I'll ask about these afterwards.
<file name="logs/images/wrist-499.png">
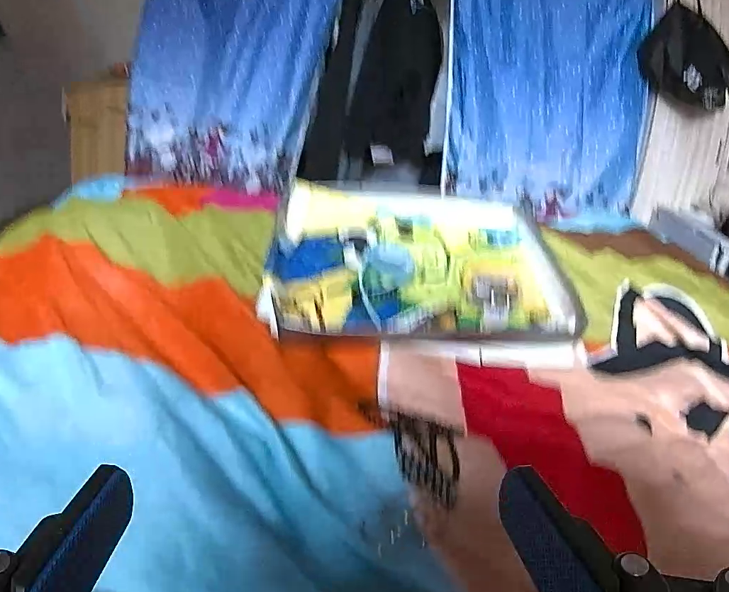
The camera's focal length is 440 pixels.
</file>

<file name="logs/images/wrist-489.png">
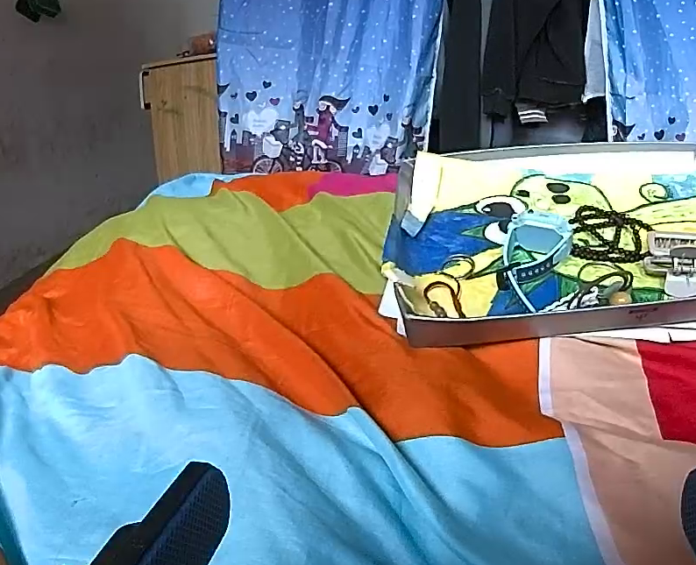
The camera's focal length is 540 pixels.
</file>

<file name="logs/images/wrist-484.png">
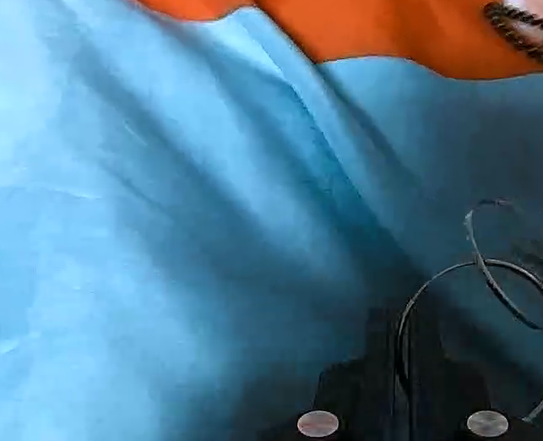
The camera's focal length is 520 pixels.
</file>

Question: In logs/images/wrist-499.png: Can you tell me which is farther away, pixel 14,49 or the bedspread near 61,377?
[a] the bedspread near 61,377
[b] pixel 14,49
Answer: [b]

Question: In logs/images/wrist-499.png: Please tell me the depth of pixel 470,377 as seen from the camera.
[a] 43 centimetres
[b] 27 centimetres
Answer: [a]

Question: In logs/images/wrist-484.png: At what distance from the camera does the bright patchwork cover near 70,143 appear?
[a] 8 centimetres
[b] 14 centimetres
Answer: [b]

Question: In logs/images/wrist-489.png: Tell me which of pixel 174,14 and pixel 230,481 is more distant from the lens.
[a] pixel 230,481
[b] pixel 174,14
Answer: [b]

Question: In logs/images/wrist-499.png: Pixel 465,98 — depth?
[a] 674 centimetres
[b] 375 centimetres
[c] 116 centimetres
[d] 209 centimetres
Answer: [c]

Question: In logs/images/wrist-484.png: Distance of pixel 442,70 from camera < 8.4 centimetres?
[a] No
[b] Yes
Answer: [a]

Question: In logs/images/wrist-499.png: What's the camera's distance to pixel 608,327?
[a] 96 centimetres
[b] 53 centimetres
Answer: [b]

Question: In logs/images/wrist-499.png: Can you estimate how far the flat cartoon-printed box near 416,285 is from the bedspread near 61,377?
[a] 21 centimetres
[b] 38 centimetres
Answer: [b]

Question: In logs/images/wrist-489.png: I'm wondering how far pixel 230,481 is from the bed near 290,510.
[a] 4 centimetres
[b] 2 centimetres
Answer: [a]

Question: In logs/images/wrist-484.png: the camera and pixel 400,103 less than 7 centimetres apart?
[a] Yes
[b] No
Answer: [b]

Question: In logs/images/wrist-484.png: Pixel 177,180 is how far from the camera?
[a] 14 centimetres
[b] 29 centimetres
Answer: [a]

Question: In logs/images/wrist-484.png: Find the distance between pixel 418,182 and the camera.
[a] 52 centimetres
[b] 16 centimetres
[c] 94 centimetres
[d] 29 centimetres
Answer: [b]

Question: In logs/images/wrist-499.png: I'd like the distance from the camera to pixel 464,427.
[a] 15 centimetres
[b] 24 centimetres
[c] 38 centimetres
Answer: [c]

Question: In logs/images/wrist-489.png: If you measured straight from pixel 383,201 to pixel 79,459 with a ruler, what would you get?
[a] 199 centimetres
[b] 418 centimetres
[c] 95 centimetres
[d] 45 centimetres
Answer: [d]

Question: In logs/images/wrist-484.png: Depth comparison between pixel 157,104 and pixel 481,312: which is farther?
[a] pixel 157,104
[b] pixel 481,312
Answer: [a]

